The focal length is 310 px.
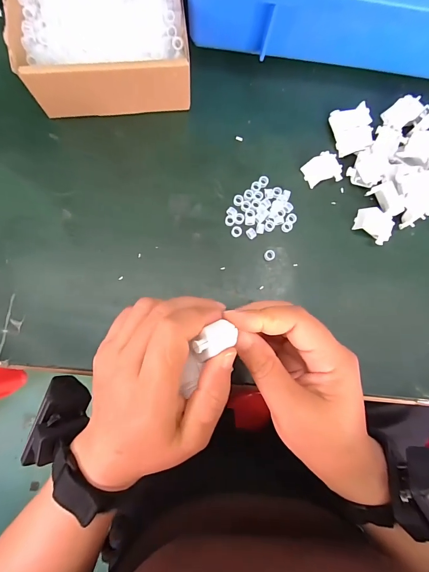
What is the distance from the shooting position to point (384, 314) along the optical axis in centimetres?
27.8

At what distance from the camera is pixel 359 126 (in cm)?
28.9

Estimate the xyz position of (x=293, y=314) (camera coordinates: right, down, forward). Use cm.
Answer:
(4.9, 1.8, 19.2)

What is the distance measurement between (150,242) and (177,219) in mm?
32

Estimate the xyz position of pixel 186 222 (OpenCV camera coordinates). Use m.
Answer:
(-0.025, -0.057, 0.275)

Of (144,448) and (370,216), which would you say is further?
(370,216)

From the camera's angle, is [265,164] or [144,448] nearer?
[144,448]

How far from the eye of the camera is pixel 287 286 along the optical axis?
274mm

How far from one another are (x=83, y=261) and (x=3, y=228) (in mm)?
75

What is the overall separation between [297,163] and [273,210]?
54 mm

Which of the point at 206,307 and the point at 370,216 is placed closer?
the point at 206,307

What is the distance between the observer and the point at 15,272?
10.15 inches

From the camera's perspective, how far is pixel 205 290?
0.267 meters

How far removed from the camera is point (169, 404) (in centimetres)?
17.4

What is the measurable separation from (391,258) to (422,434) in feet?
1.028

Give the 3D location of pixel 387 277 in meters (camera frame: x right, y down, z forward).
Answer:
(0.157, -0.008, 0.281)

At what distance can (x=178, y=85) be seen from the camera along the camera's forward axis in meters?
0.268

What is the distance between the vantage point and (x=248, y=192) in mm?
280

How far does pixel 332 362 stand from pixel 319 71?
285 mm

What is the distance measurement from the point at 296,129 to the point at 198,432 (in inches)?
10.79

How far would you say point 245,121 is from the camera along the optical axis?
29.2 cm
